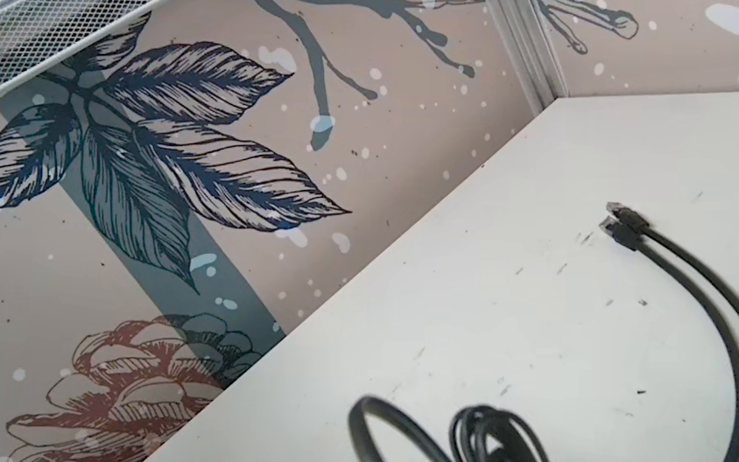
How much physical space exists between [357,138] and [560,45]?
11.41 inches

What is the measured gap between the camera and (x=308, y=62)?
66.9 centimetres

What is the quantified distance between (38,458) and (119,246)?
206mm

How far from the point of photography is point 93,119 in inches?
23.27

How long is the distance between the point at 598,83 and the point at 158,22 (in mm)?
514

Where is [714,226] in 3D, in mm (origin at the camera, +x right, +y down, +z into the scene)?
(252, -4, 408)

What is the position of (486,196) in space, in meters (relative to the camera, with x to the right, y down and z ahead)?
(0.131, -0.037, 0.637)

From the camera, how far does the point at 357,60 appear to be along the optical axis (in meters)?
0.691

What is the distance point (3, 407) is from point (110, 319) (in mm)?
115

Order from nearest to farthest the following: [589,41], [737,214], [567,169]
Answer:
1. [737,214]
2. [567,169]
3. [589,41]

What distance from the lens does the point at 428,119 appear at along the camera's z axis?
29.15 inches

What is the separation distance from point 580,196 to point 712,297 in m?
0.189

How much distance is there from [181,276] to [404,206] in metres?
0.271

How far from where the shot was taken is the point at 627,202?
48.9 centimetres

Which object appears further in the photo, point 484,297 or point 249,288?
point 249,288

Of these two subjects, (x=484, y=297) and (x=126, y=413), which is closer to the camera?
(x=484, y=297)

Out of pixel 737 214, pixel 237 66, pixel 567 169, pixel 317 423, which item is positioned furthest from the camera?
pixel 237 66

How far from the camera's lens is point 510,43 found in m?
0.768

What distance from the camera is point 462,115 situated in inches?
29.95

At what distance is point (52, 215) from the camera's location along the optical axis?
58.8 cm

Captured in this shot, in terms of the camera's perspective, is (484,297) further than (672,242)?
Yes

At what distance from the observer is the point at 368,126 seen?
0.708m

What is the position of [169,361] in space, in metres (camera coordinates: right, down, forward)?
(-0.208, 0.128, 0.652)
